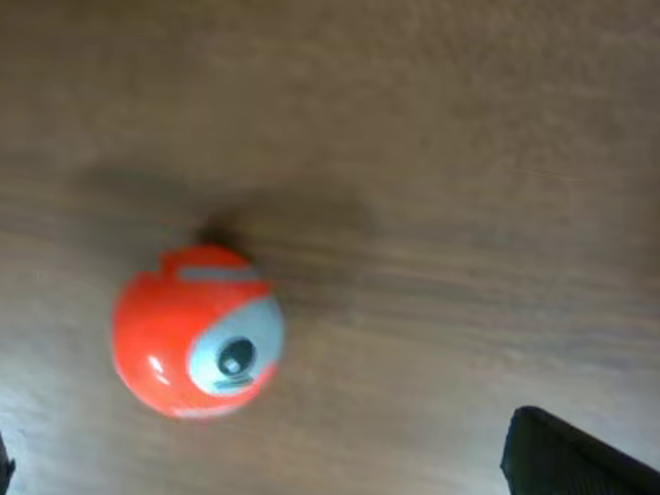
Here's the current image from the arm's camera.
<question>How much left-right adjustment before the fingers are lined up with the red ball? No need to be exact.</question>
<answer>Left: 18 millimeters.</answer>
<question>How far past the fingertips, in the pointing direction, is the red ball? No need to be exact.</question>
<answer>63 millimeters.</answer>
